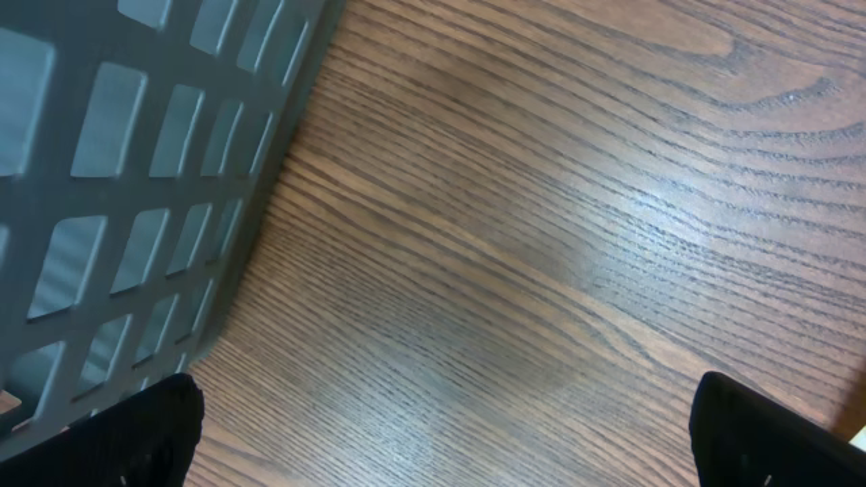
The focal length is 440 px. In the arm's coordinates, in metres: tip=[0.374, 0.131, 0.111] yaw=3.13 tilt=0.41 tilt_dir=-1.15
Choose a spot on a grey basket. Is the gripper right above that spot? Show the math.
Grey basket: pixel (154, 87)
Spot straight below the gripper: (477, 294)
Gap right in the picture ≈ -0.083 m
Gap up in the picture ≈ 0.074 m
Picture right, in the arm's axes = (cos(yaw), sin(yaw)) = (cos(3.13), sin(3.13)) = (-1.000, 0.012)
Picture up, in the arm's axes = (-sin(yaw), cos(yaw)) = (-0.012, -1.000)
Move = gap right × picture right + gap up × picture up = -0.083 × (-1.000, 0.012) + 0.074 × (-0.012, -1.000) = (0.082, -0.075) m
New position = tip + move = (0.374, 0.131) + (0.082, -0.075) = (0.456, 0.056) m
Distance to move = √(0.082² + (-0.075)²) = 0.111 m
Lined up (within 0.02 m)? 0.111 ≥ 0.02, so no
